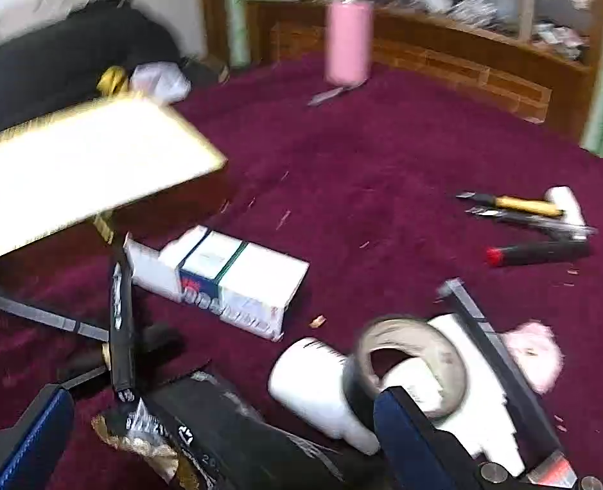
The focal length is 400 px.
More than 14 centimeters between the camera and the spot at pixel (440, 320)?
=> Yes.
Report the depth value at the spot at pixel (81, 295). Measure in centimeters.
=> 24.2 centimeters.
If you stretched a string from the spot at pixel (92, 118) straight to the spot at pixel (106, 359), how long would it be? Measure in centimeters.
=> 33.9 centimeters.
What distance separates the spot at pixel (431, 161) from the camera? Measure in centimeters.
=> 42.2 centimeters.
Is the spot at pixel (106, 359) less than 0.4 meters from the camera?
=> Yes.
